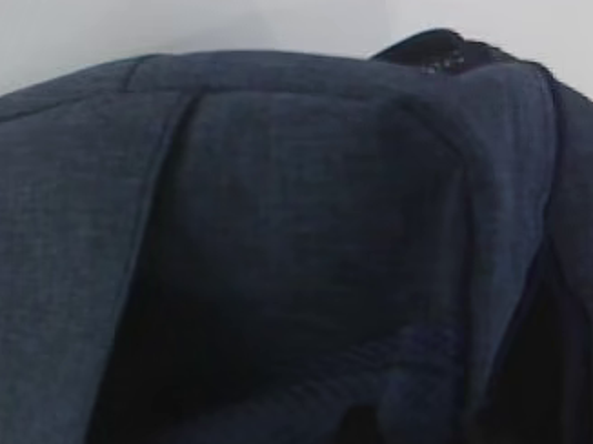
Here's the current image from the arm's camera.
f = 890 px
Q1. The spot at pixel x=561, y=6 is how far from the camera? (in centimetres)
A1. Approximately 38.4 centimeters.

Q2. Is the spot at pixel x=328, y=15 nearer the camera than the spot at pixel x=366, y=423 is? Return a boolean.
A2. False

Q3. Looking at this photo, what's the depth of the spot at pixel x=162, y=20? (in centimetres)
A3. Somewhere near 28.2 centimeters.

Q4. Tell me how far it is between the spot at pixel x=162, y=20 and the spot at pixel x=561, y=6. (in centimetres)
A4. That's roughly 18.9 centimeters.

